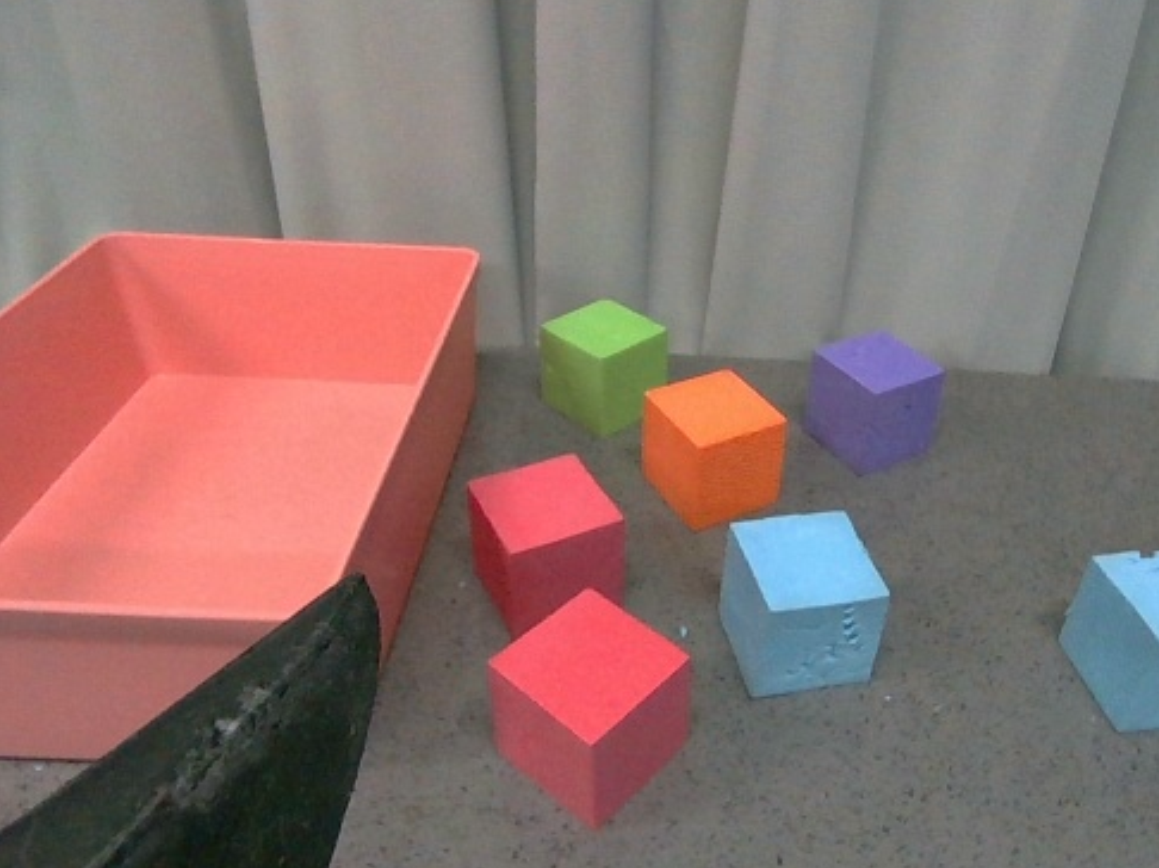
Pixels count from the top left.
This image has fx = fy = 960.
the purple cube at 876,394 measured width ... 8.2 cm
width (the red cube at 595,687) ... 8.3 cm
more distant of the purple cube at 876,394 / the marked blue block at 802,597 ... the purple cube
